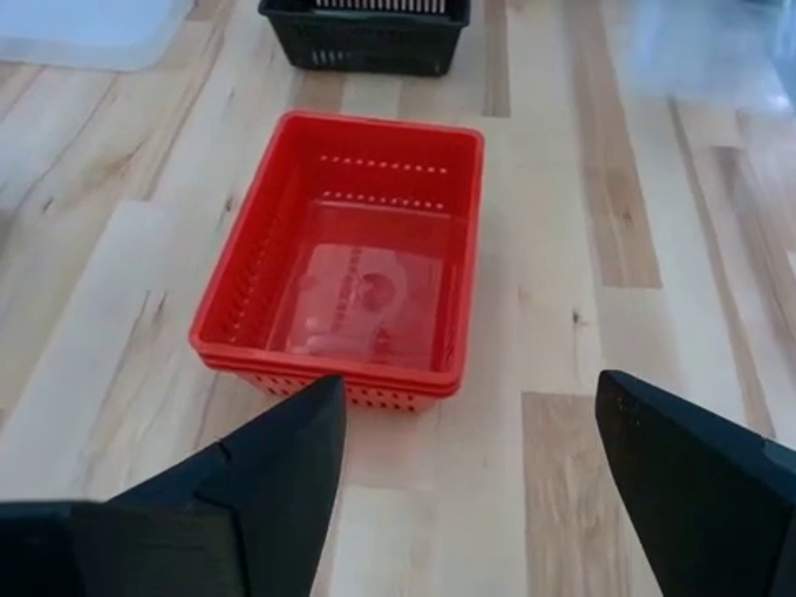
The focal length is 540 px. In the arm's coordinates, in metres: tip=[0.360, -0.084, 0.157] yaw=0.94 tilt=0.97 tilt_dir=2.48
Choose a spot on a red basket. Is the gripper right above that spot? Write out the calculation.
Red basket: at (337, 297)
Where the gripper would land: (424, 558)
Error right in the picture ≈ -0.052 m
Error up in the picture ≈ 0.135 m
Picture right, in the arm's axes = (cos(yaw), sin(yaw)) = (cos(0.94), sin(0.94)) = (0.590, 0.808)
Picture up, in the arm's axes = (-sin(yaw), cos(yaw)) = (-0.808, 0.590)
Move = error right × picture right + error up × picture up = -0.052 × (0.590, 0.808) + 0.135 × (-0.808, 0.590) = (-0.140, 0.038) m
Goal = tip + move = (0.360, -0.084) + (-0.140, 0.038) = (0.220, -0.046) m
Length of the move = √((-0.140)² + 0.038²) = 0.145 m
Lined up (within 0.02 m)? 0.145 ≥ 0.02, so no
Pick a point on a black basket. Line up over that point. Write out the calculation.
Black basket: at (370, 35)
Where the gripper would land: (424, 558)
Error right in the picture ≈ -0.045 m
Error up in the picture ≈ 0.355 m
Picture right, in the arm's axes = (cos(yaw), sin(yaw)) = (cos(0.94), sin(0.94)) = (0.590, 0.808)
Picture up, in the arm's axes = (-sin(yaw), cos(yaw)) = (-0.808, 0.590)
Move = error right × picture right + error up × picture up = -0.045 × (0.590, 0.808) + 0.355 × (-0.808, 0.590) = (-0.313, 0.173) m
Goal = tip + move = (0.360, -0.084) + (-0.313, 0.173) = (0.047, 0.089) m
Length of the move = √((-0.313)² + 0.173²) = 0.358 m
Lined up already (within 0.02 m)? 0.358 ≥ 0.02, so no
